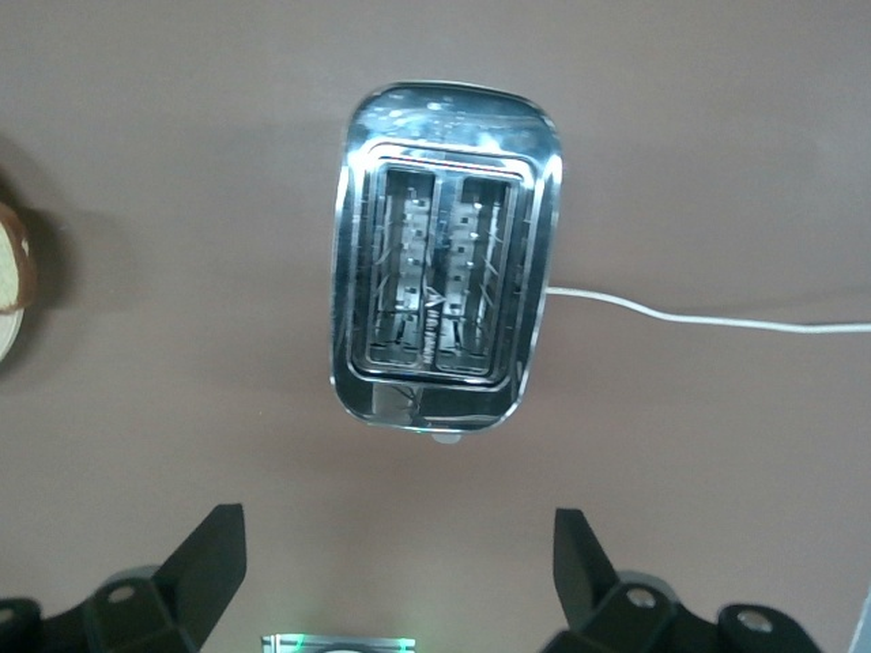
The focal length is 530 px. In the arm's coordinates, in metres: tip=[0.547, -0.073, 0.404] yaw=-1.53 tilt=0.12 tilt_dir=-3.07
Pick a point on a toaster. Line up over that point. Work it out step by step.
Toaster: pixel (442, 320)
Going straight down, the gripper lands at: (419, 337)
Gap right in the image ≈ 0.016 m
Gap up in the image ≈ 0.011 m
Image right, in the arm's axes = (cos(yaw), sin(yaw)) = (cos(-1.53), sin(-1.53)) = (0.041, -0.999)
Image up, in the arm's axes = (-sin(yaw), cos(yaw)) = (0.999, 0.041)
Move = gap right × image right + gap up × image up = 0.016 × (0.041, -0.999) + 0.011 × (0.999, 0.041) = (0.012, -0.016) m
New position = tip + move = (0.547, -0.073) + (0.012, -0.016) = (0.559, -0.089) m
Length of the move = √(0.012² + (-0.016)²) = 0.02000 m
Lined up before moving (within 0.02 m)? 0.02000 ≥ 0.02, so no
